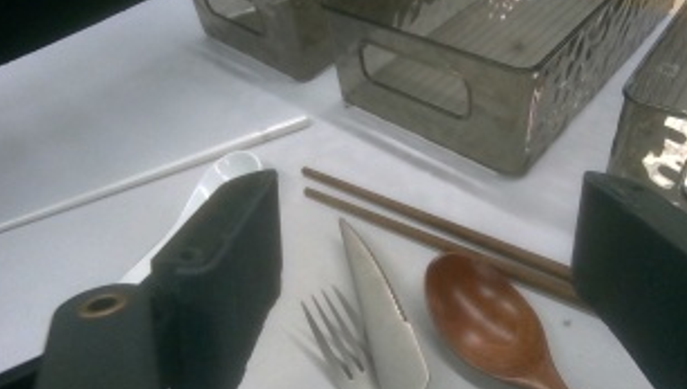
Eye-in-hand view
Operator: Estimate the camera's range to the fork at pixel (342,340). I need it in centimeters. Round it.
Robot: 23 centimeters.
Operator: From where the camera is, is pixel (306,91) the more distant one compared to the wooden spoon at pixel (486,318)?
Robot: Yes.
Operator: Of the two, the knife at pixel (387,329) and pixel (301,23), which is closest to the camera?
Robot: The knife at pixel (387,329).
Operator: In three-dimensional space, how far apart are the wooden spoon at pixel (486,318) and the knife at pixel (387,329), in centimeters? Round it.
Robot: 4 centimeters.
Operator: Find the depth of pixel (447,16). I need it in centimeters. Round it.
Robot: 41 centimeters.
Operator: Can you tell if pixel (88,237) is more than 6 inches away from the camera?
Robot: Yes.
